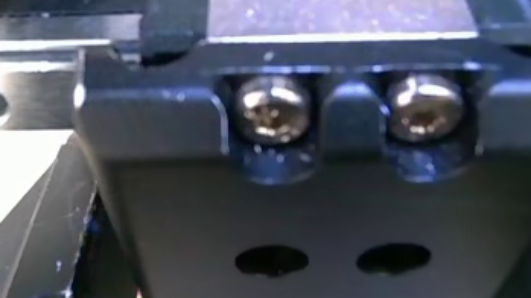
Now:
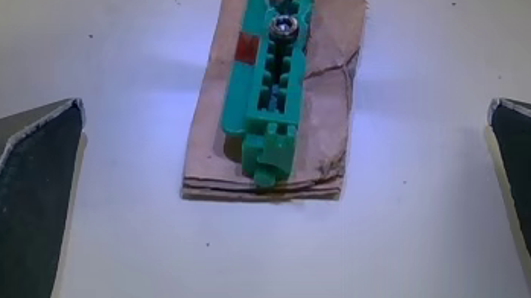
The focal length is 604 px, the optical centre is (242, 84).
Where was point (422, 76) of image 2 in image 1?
out of view
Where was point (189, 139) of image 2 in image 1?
out of view
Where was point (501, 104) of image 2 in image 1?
out of view
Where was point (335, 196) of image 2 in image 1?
out of view
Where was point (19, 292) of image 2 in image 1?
on the gripper
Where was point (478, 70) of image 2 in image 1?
out of view
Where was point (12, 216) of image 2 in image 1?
on the gripper
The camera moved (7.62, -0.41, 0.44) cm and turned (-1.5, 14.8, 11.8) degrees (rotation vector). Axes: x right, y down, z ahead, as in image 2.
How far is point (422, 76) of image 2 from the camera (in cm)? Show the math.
Match in image 1: out of view, so can't triangulate
Depth: about 11.7 cm
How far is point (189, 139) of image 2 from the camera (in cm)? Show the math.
Match in image 1: out of view, so can't triangulate
Depth: about 10.7 cm
